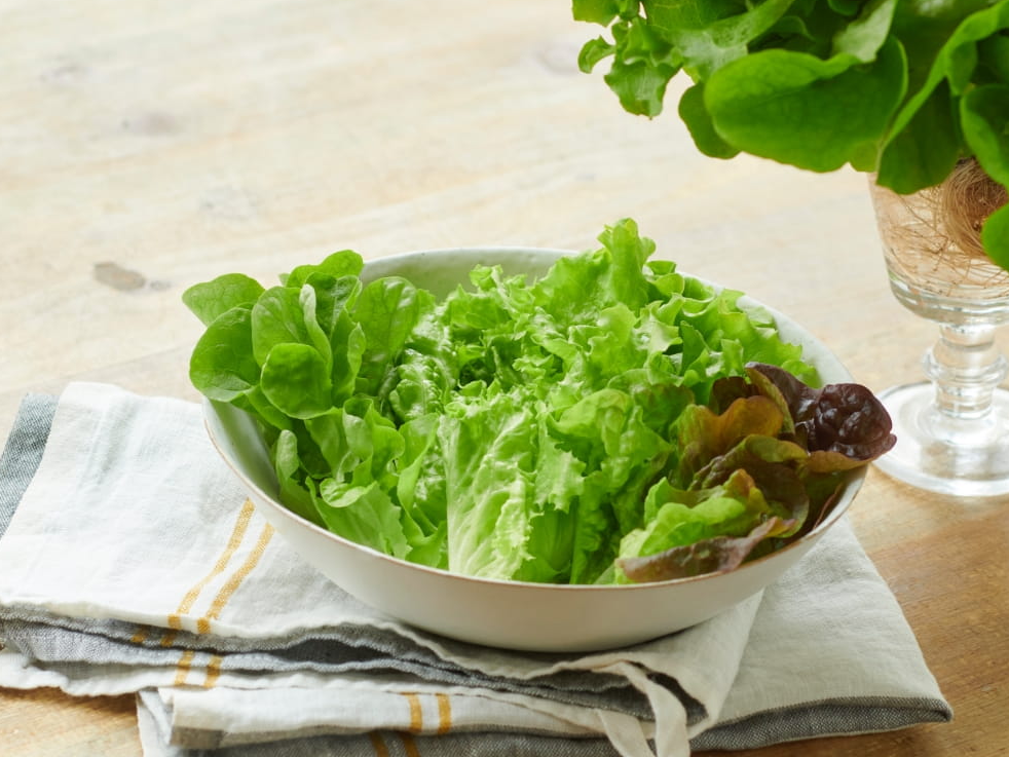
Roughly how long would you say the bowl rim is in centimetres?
close to 23.0 cm
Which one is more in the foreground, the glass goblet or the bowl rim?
It looks like the bowl rim is nearer.
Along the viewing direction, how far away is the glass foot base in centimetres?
I'd say 108.2 cm.
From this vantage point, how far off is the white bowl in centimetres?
It's 87.1 cm away.
